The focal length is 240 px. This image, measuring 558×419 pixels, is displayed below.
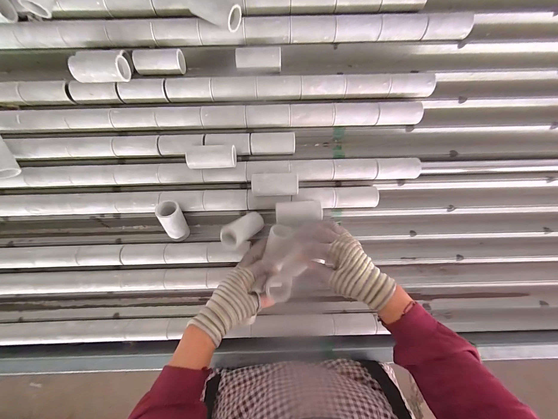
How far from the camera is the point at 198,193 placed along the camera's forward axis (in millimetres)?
445

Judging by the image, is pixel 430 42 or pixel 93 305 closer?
pixel 430 42

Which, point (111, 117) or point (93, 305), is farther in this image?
point (93, 305)

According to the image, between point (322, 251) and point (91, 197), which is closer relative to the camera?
point (322, 251)

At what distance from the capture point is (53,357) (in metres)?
0.454

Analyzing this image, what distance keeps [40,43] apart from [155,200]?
356 mm

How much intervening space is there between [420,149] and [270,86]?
12.60 inches

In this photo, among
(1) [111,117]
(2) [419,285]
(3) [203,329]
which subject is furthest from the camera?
(2) [419,285]

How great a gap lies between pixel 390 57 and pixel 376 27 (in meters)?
0.063

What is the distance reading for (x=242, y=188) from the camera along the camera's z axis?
18.46 inches

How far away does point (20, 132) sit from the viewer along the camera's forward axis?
0.433m

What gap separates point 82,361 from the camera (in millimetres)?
452

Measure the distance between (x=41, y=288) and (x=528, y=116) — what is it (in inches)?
43.57

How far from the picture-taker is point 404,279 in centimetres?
48.1

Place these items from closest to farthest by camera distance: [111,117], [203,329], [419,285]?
1. [203,329]
2. [111,117]
3. [419,285]

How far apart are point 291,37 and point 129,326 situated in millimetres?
652

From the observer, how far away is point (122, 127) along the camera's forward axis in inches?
17.76

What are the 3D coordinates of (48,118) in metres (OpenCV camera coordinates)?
(-0.424, -0.167, 0.435)

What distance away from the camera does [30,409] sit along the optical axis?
1.132 metres

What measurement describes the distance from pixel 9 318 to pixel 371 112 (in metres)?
0.815

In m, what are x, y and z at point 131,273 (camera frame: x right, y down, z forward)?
(-0.286, 0.124, 0.460)

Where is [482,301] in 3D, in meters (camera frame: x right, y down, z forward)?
(0.430, 0.194, 0.500)

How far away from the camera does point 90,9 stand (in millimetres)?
424
